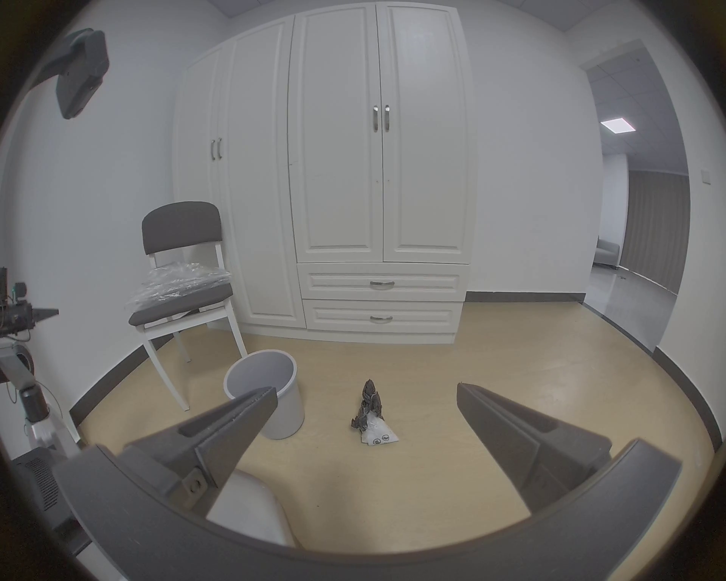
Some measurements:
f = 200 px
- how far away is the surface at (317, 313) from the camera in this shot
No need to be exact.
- 98 cm.
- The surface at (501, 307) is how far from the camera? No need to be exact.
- 136 cm.
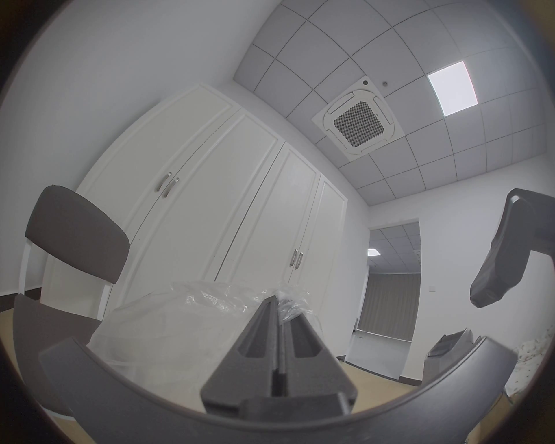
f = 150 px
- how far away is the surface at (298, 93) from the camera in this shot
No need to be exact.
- 155 cm.
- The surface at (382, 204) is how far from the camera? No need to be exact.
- 261 cm.
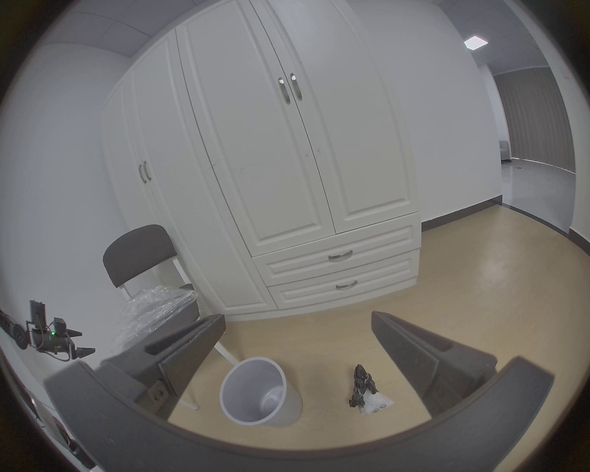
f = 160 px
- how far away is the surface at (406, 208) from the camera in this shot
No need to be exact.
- 59 cm.
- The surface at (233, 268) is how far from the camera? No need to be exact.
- 77 cm.
